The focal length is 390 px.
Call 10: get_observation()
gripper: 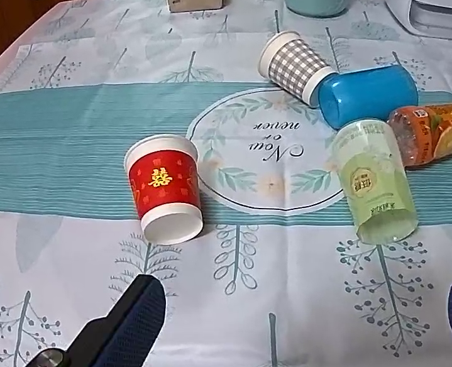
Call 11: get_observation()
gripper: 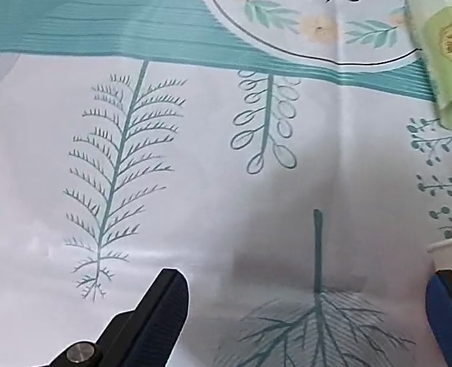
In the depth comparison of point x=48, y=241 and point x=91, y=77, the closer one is point x=48, y=241.
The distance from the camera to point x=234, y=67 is 235 millimeters.
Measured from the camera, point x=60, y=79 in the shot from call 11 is 232 millimeters away.
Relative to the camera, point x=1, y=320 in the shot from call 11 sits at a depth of 171 millimeters.
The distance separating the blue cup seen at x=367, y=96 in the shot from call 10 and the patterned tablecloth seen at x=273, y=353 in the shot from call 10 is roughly 282 millimeters.
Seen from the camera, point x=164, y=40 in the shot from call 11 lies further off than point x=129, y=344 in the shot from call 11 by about 160 millimeters.
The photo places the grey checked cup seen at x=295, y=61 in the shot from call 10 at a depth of 434 millimeters.
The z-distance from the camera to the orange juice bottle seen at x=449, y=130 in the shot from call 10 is 345 millimeters.
